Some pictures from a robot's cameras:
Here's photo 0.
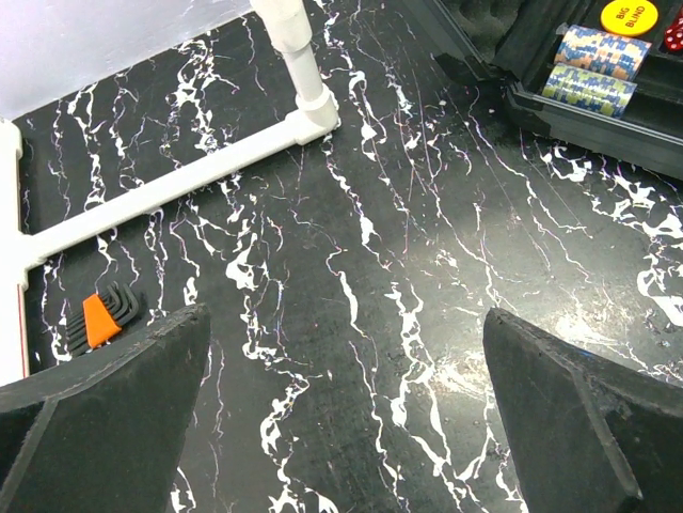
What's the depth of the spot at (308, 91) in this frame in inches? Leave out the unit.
16.7
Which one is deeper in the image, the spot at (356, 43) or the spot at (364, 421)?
spot at (356, 43)
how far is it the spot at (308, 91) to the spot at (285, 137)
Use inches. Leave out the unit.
2.2
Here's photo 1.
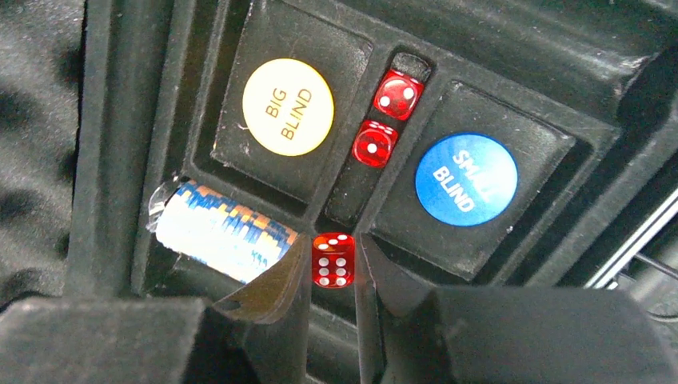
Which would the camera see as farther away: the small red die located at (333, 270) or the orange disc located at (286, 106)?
orange disc
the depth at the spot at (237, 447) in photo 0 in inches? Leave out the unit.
14.7
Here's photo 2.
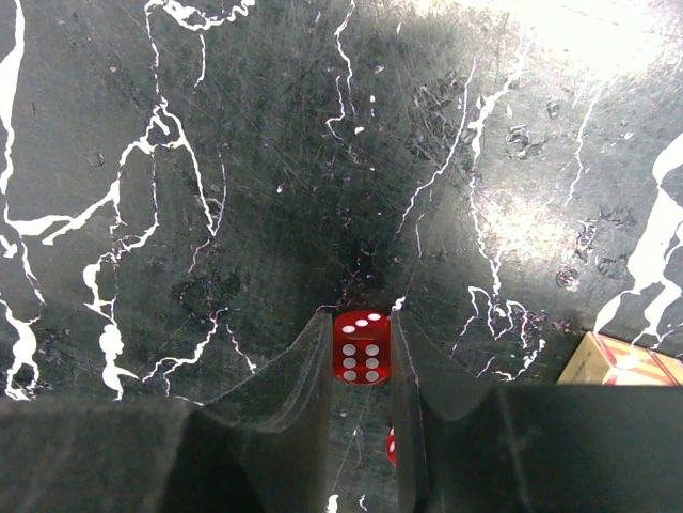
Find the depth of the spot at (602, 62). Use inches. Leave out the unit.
4.5
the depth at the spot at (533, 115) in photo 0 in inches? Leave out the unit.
15.5
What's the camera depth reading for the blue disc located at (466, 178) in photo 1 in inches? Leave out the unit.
6.7
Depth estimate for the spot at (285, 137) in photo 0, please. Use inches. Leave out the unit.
18.3
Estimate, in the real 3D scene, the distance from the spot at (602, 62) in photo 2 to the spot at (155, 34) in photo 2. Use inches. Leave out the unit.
4.7
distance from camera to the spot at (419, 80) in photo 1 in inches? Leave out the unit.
6.3
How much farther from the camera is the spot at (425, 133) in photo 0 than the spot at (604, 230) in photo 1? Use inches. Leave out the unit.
12.3
